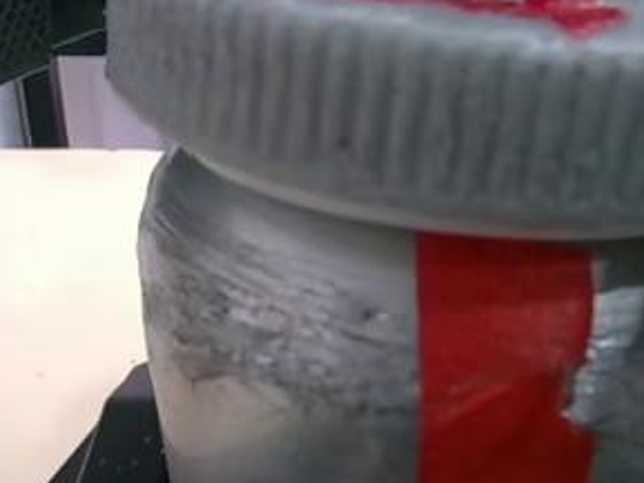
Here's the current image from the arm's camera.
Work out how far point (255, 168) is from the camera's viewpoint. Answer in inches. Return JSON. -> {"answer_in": 2.1}
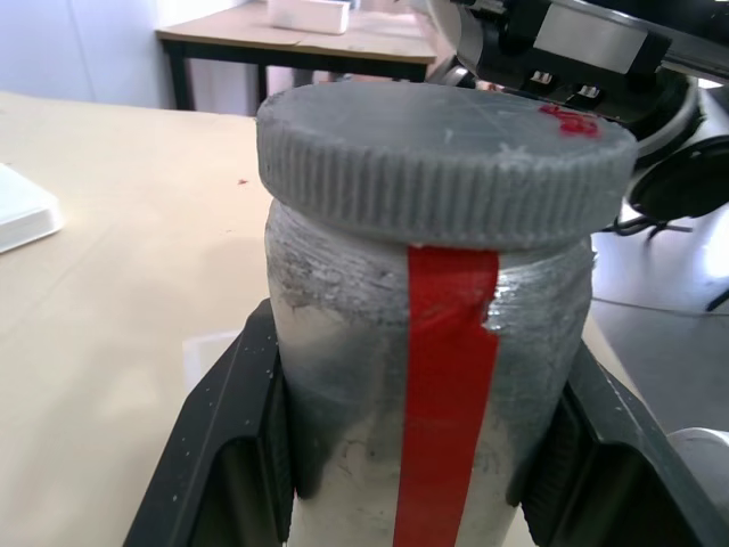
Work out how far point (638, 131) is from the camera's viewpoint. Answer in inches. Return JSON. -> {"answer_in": 9.0}
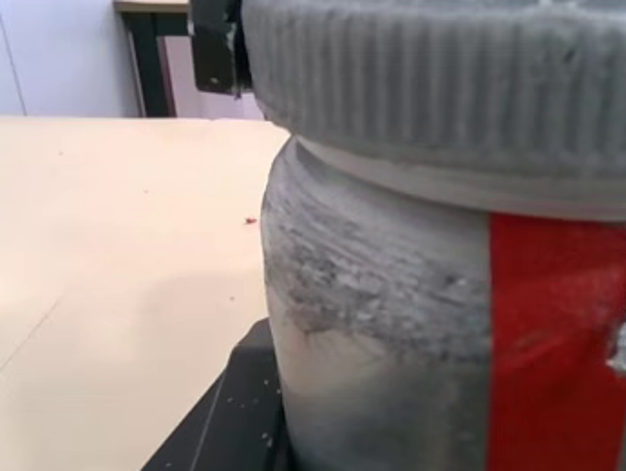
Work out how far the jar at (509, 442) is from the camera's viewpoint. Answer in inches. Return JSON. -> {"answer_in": 2.1}
